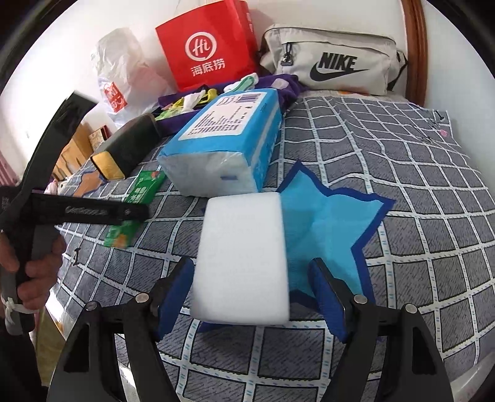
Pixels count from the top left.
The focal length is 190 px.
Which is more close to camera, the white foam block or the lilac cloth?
white foam block

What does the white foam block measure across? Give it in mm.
50

